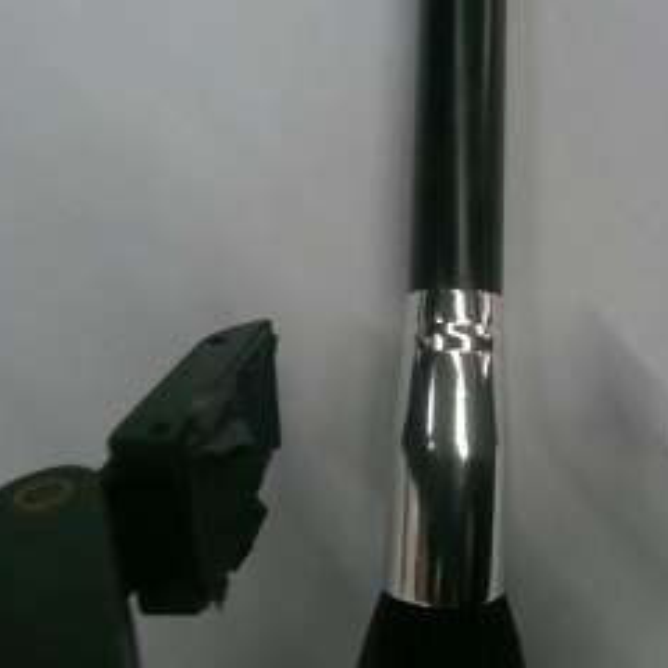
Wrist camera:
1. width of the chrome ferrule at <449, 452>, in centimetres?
Approx. 1.7 centimetres.
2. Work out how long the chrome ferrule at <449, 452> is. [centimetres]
Approx. 5.0 centimetres.
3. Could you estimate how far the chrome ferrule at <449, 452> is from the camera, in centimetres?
Approx. 9.6 centimetres.
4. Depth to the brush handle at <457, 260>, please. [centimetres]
Approx. 10.2 centimetres.
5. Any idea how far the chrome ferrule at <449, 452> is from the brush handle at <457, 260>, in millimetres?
Approx. 32 millimetres.
